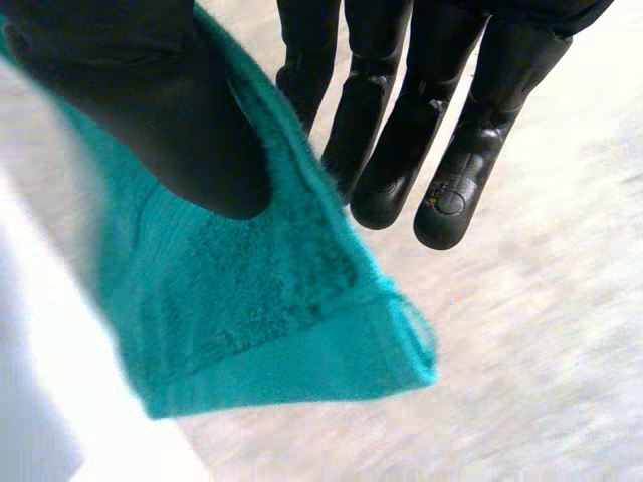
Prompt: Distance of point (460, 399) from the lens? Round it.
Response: 0.63 meters

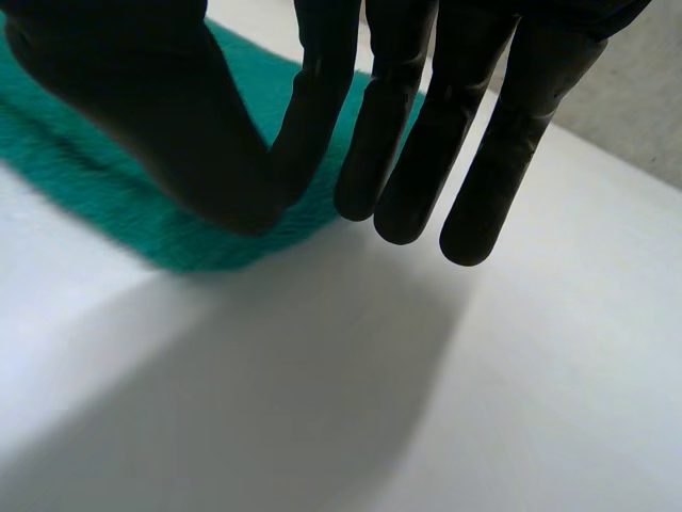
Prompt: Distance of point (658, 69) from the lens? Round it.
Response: 0.52 meters

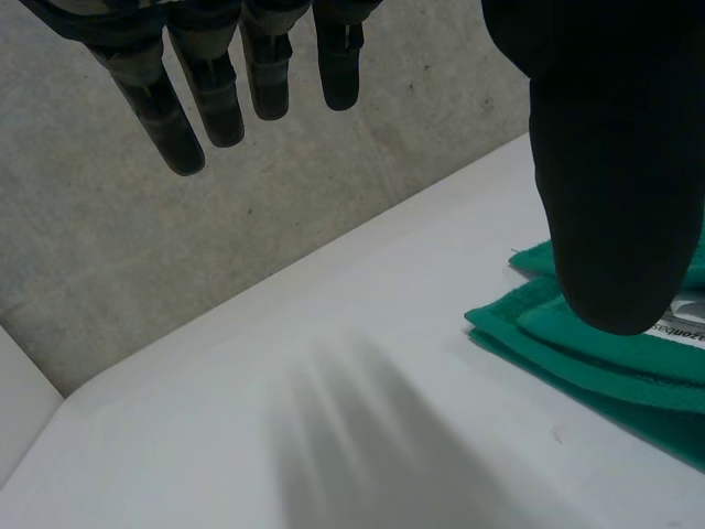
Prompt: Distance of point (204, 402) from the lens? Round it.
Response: 0.39 meters

